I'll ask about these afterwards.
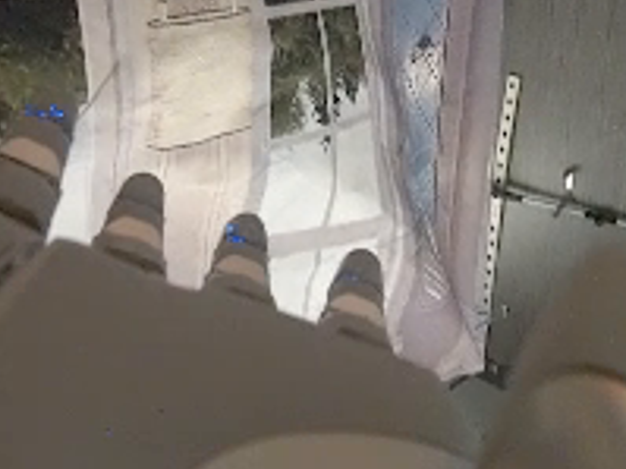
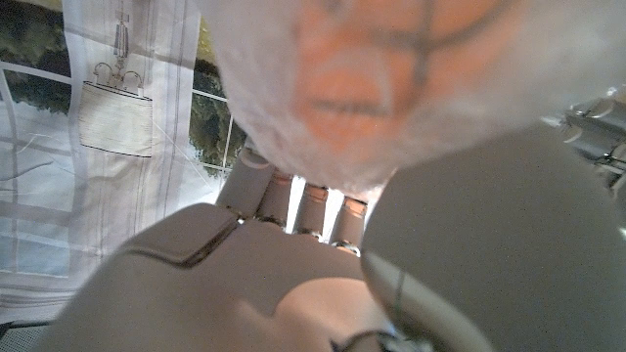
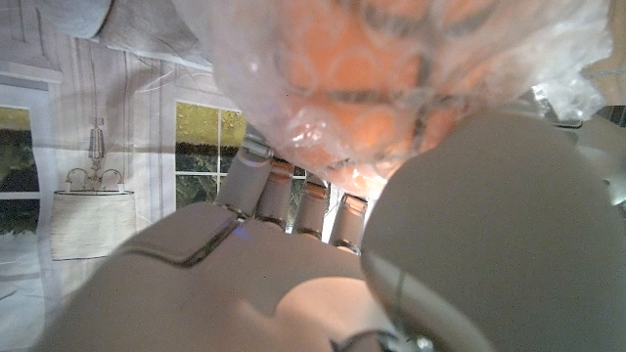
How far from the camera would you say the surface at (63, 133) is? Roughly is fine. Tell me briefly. I'd say 0.35 m.
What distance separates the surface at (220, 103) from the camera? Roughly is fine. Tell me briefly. The surface at (220, 103) sits about 0.44 m away.
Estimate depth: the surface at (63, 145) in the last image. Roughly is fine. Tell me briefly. Depth: 0.35 m.
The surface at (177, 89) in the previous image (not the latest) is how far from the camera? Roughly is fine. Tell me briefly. Roughly 0.40 m.
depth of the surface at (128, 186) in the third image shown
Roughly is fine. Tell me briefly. 0.38 m.
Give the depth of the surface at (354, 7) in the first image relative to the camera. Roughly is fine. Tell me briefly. About 0.75 m from the camera.
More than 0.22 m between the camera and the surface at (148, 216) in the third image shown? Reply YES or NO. YES
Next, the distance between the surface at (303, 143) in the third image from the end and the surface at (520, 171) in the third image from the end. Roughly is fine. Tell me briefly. Roughly 1.43 m in a straight line.
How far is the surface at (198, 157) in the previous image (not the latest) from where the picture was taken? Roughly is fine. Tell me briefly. 0.45 m.
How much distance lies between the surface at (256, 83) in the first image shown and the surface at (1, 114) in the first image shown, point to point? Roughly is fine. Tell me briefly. I'd say 0.24 m.
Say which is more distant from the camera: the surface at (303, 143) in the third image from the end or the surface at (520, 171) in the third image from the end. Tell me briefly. I'd go with the surface at (520, 171) in the third image from the end.
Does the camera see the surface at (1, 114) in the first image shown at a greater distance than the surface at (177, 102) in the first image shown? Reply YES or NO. NO
